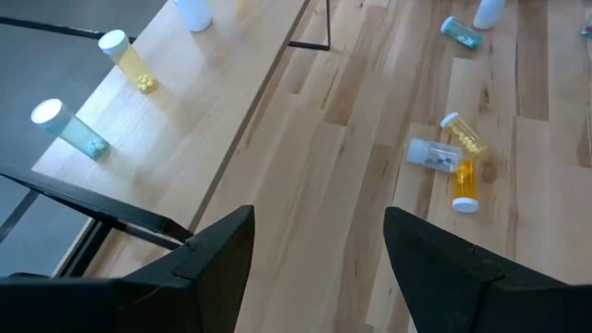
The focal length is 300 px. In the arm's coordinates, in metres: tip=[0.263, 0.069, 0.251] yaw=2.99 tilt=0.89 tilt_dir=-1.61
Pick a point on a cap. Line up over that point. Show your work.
Cap: pixel (465, 204)
Where the gripper would land: (342, 304)
Offset right in the image ~ 0.153 m
Offset up in the image ~ 0.101 m
Image right, in the arm's axes = (cos(yaw), sin(yaw)) = (cos(2.99), sin(2.99)) = (-0.989, 0.151)
Image up, in the arm's axes = (-sin(yaw), cos(yaw)) = (-0.151, -0.989)
Move = offset right * image right + offset up * image up = 0.153 * (-0.989, 0.151) + 0.101 * (-0.151, -0.989) = (-0.167, -0.077) m
New position = tip + move = (0.263, 0.069) + (-0.167, -0.077) = (0.096, -0.008) m
Distance to move = sqrt((-0.167)**2 + (-0.077)**2) = 0.184 m
Lined up to begin with (within 0.02 m)? 0.184 >= 0.02, so no
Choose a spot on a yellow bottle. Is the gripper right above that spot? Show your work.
Yellow bottle: pixel (116, 46)
Where the gripper would land: (342, 304)
Offset right in the image ~ -0.191 m
Offset up in the image ~ 0.204 m
Image right, in the arm's axes = (cos(yaw), sin(yaw)) = (cos(2.99), sin(2.99)) = (-0.989, 0.151)
Image up, in the arm's axes = (-sin(yaw), cos(yaw)) = (-0.151, -0.989)
Move = offset right * image right + offset up * image up = -0.191 * (-0.989, 0.151) + 0.204 * (-0.151, -0.989) = (0.158, -0.231) m
New position = tip + move = (0.263, 0.069) + (0.158, -0.231) = (0.421, -0.162) m
Distance to move = sqrt(0.158**2 + (-0.231)**2) = 0.280 m
Lined up (within 0.02 m)? 0.280 >= 0.02, so no
